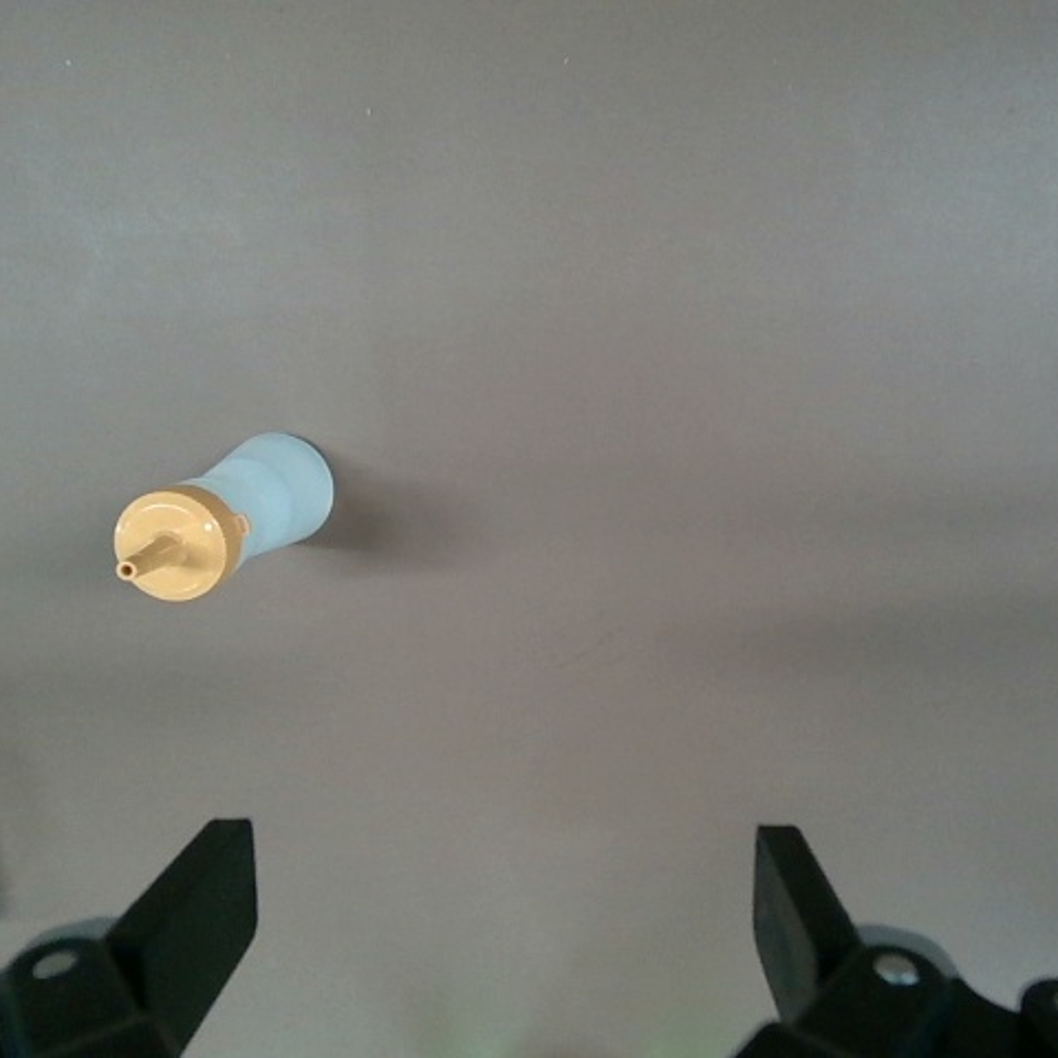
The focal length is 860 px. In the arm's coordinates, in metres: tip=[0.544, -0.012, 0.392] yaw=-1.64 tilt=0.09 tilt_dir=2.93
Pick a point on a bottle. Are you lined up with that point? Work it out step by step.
Bottle: at (188, 534)
Spot straight below the gripper: (552, 502)
Offset right in the picture ~ -0.161 m
Offset up in the picture ~ 0.015 m, ignoring height (the point only appears below the landing spot because of the viewpoint)
Picture right, in the arm's axes = (cos(yaw), sin(yaw)) = (cos(-1.64), sin(-1.64)) = (-0.069, -0.998)
Picture up, in the arm's axes = (-sin(yaw), cos(yaw)) = (0.998, -0.069)
Move = offset right * picture right + offset up * picture up = -0.161 * (-0.069, -0.998) + 0.015 * (0.998, -0.069) = (0.026, 0.160) m
Goal = tip + move = (0.544, -0.012) + (0.026, 0.160) = (0.570, 0.148) m
Distance to move = sqrt(0.026**2 + 0.160**2) = 0.162 m
Lined up (within 0.02 m)? 0.162 >= 0.02, so no
